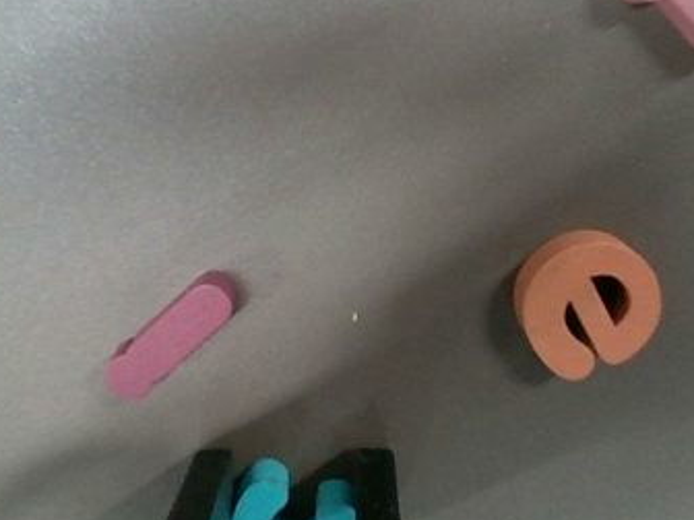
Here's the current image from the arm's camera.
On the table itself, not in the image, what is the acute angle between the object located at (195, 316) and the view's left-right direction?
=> 43 deg.
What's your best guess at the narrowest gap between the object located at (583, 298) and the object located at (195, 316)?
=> 49 mm.
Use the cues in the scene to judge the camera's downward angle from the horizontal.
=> 72 deg.
